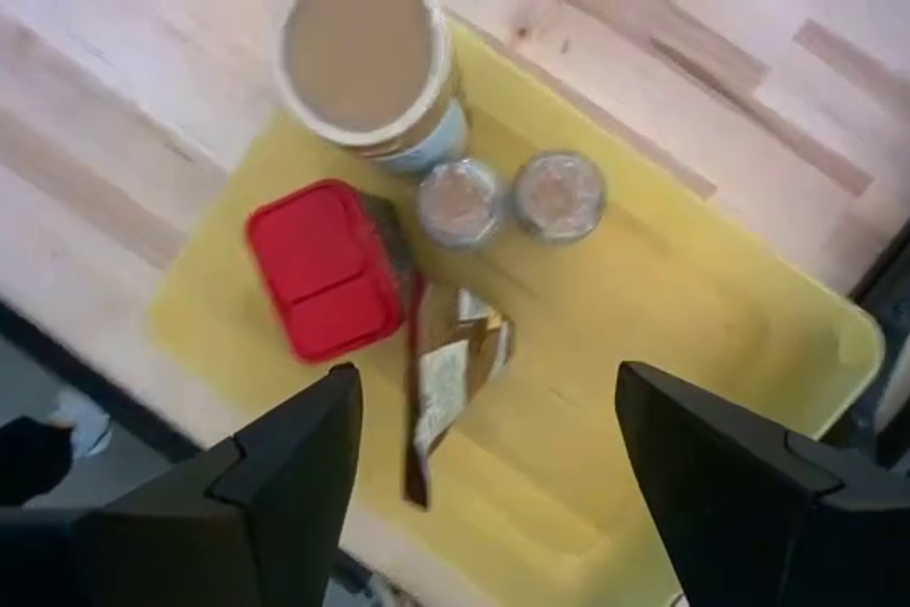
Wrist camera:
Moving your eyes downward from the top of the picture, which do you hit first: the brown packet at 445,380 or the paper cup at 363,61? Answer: The paper cup
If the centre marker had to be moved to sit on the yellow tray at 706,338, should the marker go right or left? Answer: Right
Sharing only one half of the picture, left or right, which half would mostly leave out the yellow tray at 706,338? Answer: Left
